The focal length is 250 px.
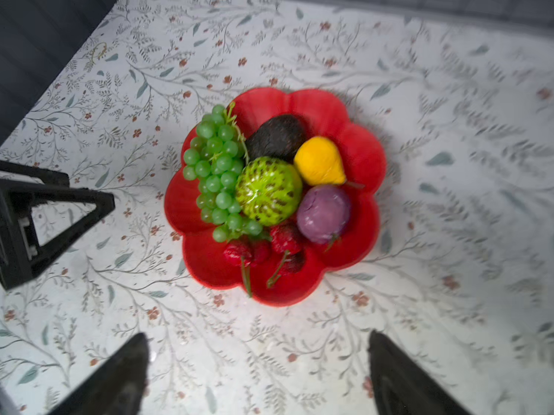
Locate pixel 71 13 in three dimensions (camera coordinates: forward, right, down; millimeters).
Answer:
(527, -462, -408)

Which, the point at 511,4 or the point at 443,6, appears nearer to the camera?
the point at 511,4

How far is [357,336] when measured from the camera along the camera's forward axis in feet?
0.876

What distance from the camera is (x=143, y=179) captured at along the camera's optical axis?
377mm

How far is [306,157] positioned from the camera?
0.928 ft

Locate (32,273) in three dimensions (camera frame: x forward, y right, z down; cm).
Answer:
(16.2, -16.9, 4.3)

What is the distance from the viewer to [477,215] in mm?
286

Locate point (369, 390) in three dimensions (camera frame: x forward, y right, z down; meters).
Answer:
(0.250, 0.088, 0.167)

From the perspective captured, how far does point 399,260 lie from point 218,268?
0.657ft

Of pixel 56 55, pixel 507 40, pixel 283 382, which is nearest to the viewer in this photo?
pixel 283 382

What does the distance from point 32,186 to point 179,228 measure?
5.75 inches

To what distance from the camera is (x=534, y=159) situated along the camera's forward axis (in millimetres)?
296

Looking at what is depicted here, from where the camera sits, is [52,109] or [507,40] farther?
[52,109]

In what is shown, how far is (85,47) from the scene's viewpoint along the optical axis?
516mm

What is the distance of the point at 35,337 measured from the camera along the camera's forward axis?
12.70 inches

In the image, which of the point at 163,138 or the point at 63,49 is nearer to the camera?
the point at 163,138

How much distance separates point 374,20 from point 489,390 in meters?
0.459

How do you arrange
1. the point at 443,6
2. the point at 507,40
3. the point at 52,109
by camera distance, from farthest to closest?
the point at 52,109, the point at 443,6, the point at 507,40

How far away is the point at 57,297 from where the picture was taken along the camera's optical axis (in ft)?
1.103

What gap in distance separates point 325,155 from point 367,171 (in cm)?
5.0

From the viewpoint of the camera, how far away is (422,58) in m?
0.362

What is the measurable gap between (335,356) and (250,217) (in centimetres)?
16.3

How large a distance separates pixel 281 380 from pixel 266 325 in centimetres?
5.1
